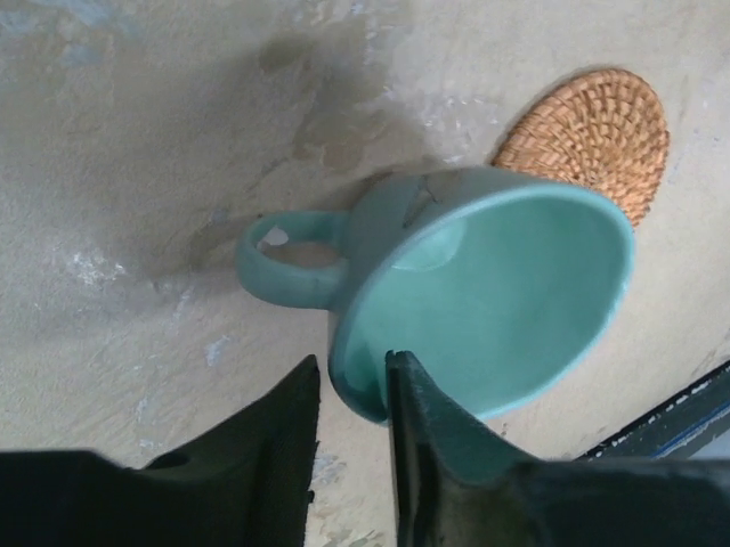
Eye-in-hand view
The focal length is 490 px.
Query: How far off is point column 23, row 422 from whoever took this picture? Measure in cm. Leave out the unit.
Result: 15.7
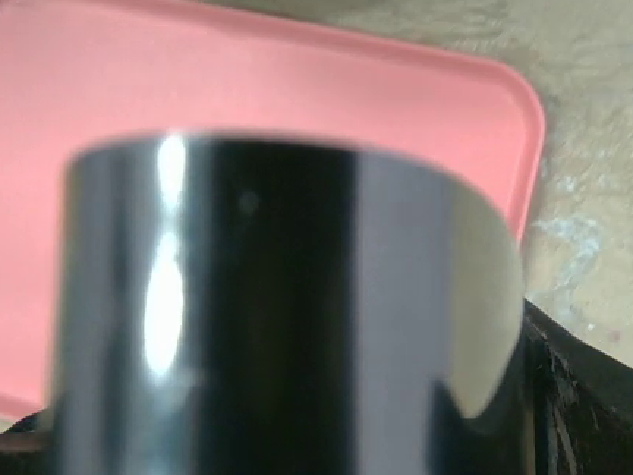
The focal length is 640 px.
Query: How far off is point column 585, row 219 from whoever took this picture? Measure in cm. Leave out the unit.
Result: 28.5
